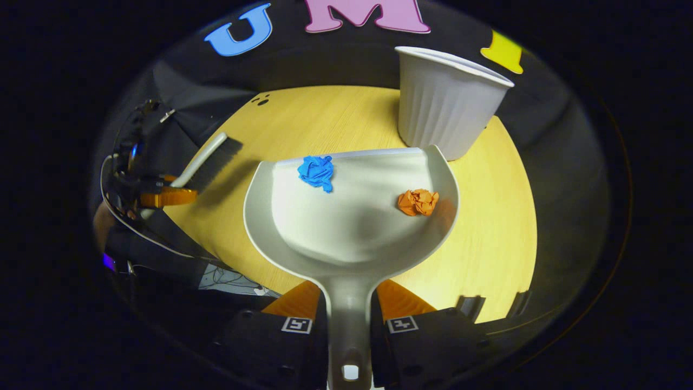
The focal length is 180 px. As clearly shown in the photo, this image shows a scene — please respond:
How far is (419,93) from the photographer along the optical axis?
0.139m

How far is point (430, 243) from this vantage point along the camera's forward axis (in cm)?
12.2

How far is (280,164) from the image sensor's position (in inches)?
7.63

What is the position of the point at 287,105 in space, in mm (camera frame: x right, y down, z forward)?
(-141, -252, 336)

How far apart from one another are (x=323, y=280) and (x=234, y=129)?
1.372 feet

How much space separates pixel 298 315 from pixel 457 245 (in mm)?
176

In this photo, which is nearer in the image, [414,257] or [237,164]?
[414,257]

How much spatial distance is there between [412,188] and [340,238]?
9.1 cm

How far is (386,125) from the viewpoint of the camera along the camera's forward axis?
264mm

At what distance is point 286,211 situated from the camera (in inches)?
6.86

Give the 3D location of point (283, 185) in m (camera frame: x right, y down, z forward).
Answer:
(-0.072, -0.018, 0.187)

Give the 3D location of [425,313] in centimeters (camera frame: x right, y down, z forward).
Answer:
(4.0, 6.7, 6.4)

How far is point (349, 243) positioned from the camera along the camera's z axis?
15.4cm

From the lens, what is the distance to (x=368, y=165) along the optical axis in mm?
178

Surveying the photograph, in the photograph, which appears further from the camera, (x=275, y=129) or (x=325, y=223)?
(x=275, y=129)

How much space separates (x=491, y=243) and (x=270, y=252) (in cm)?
24.4

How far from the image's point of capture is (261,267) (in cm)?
17.5

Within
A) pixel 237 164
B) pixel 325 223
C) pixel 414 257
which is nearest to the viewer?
pixel 414 257

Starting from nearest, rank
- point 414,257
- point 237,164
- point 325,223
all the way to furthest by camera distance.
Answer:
point 414,257, point 325,223, point 237,164

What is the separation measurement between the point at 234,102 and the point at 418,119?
585 mm

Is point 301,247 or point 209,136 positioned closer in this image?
point 301,247

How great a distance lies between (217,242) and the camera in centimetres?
19.1

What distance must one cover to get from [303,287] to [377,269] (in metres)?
0.059
